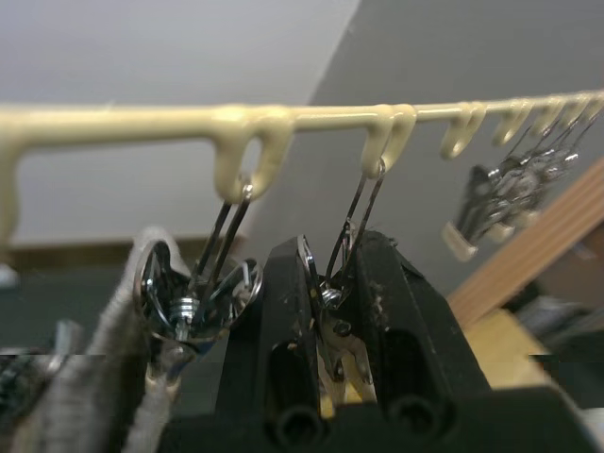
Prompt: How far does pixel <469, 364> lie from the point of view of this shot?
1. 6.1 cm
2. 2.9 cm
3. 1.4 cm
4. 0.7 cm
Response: 1

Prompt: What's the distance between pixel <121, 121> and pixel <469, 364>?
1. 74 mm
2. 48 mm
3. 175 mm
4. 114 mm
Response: 1

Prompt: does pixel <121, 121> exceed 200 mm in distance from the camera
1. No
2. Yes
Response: 1

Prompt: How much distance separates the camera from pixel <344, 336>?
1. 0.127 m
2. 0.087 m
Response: 2

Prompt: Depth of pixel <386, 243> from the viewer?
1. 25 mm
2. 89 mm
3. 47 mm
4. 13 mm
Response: 2

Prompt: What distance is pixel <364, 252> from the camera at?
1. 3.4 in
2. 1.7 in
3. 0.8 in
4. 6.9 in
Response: 1

